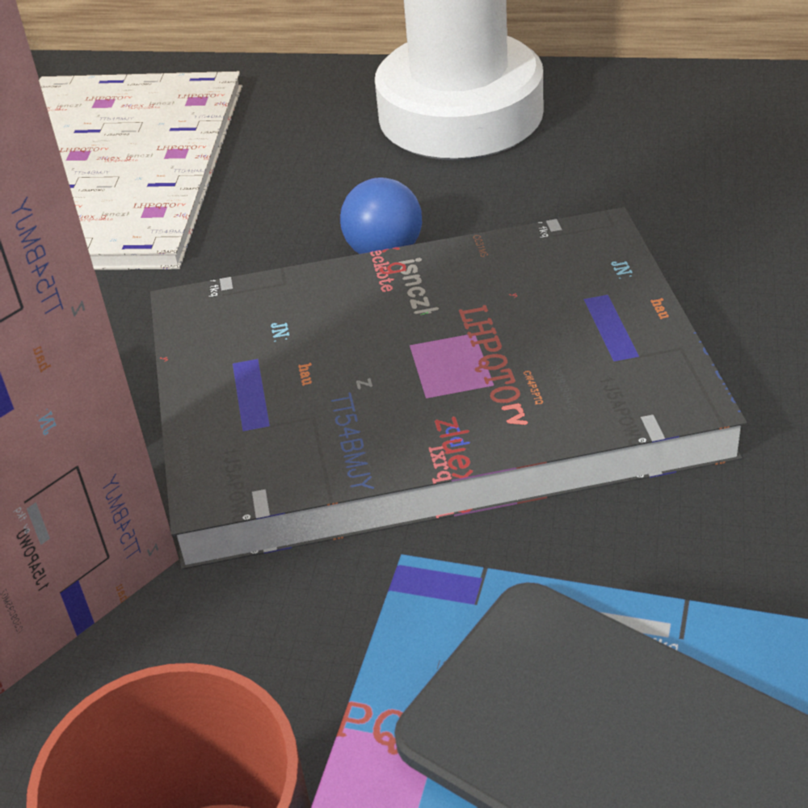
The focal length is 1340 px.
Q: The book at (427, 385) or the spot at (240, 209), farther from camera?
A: The farther one is the spot at (240, 209).
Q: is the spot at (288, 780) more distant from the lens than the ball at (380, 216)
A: no
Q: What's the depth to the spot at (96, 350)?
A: The depth is 47.8 cm.
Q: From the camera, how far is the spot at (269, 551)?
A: Somewhere near 56.4 cm.
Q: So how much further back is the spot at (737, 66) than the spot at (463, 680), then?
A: The spot at (737, 66) is 43.6 cm farther back.
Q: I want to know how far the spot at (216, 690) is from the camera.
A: Depth: 42.4 cm.
